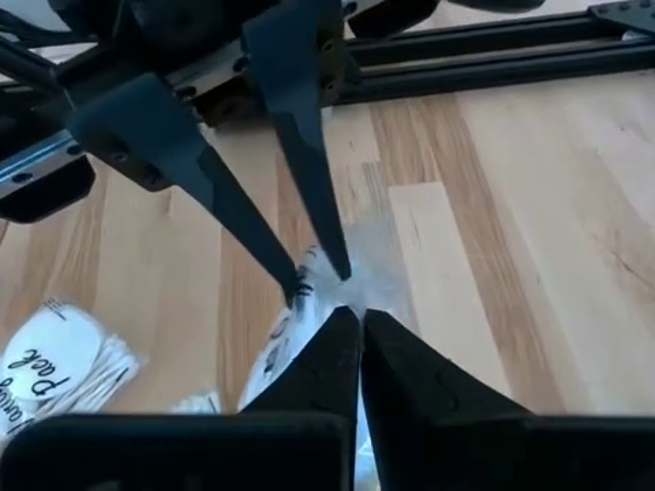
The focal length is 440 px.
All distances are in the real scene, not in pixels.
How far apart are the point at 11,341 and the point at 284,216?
19.9 cm

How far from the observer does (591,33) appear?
16.98 inches

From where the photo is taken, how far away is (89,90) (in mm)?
126

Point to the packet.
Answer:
[310,307]

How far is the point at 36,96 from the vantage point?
42.3 centimetres

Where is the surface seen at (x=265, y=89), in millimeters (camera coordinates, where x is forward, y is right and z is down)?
(131, -18, -46)

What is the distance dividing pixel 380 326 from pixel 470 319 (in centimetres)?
21.3

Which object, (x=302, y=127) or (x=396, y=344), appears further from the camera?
(x=302, y=127)

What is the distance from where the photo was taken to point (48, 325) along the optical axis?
0.28 metres

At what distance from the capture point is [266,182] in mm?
364

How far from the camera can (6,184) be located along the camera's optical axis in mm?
145

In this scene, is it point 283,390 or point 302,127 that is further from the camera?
point 302,127

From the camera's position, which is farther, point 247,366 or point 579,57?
point 579,57

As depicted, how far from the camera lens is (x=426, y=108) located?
403mm

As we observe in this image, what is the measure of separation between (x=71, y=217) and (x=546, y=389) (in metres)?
0.37

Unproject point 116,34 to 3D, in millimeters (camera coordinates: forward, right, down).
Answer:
(130, -63, -63)

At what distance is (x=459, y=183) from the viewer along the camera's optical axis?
0.35 metres

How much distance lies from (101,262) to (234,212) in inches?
9.54
